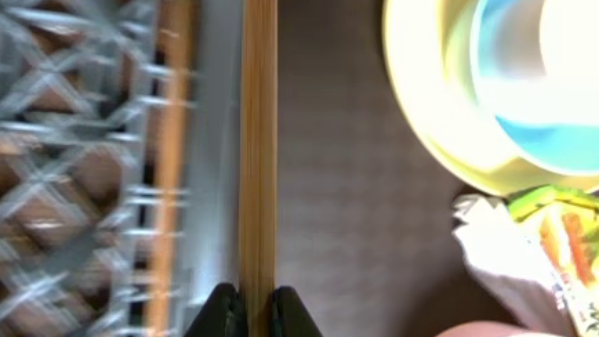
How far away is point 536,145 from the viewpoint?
0.833 ft

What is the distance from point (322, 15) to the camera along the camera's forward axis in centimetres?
24.8

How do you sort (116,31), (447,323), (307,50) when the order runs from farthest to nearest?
(447,323) → (307,50) → (116,31)

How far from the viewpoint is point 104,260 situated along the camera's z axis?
228 mm

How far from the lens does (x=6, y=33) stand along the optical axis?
0.663ft

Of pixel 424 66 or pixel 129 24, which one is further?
pixel 424 66

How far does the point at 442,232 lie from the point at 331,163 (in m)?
0.079

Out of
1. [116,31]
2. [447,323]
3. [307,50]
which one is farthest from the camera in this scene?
[447,323]

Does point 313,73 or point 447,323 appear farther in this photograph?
point 447,323

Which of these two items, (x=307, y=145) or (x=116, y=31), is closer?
(x=116, y=31)

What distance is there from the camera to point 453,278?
0.277 m

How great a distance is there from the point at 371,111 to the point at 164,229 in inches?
5.16

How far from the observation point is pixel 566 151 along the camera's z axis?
0.818 ft

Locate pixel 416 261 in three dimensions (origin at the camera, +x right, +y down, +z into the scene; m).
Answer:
(0.067, 0.054, 0.271)

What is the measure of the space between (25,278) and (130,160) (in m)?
0.083

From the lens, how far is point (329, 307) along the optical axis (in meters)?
0.261

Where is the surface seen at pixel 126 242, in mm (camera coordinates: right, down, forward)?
(-89, 38, 223)

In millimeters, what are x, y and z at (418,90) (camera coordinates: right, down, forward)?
(66, -44, 256)

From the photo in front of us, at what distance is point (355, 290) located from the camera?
0.866 feet

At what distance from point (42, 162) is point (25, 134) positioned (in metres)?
0.016

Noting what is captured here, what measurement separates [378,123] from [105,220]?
15.9 centimetres

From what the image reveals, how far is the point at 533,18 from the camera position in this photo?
0.188 m

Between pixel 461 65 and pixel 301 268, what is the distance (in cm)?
13.9
